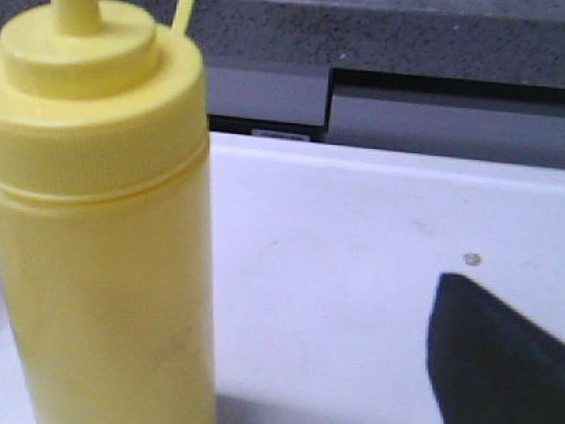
Input: The yellow bottle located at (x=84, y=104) — how much sideways and how much up or down to line up in centimetres? Tell me briefly.
Output: Just 3.0 centimetres left and 2.6 centimetres up.
Input: For this image, determine the depth of the yellow bottle. [centimetres] Answer in a sentence.
Output: The camera is 14.9 centimetres from the yellow bottle.
